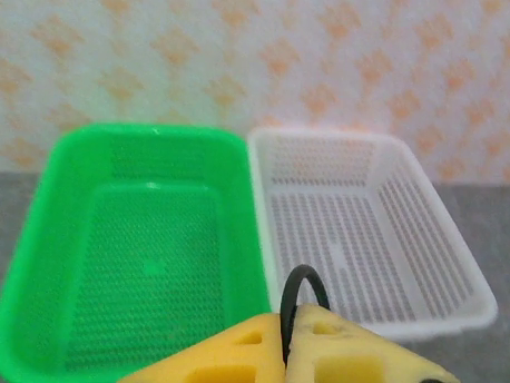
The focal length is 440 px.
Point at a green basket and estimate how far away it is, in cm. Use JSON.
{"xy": [136, 263], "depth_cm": 56.7}
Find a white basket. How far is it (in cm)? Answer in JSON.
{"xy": [350, 207], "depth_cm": 72.2}
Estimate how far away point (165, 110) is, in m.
0.637
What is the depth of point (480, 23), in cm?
62.6
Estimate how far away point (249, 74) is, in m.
0.622
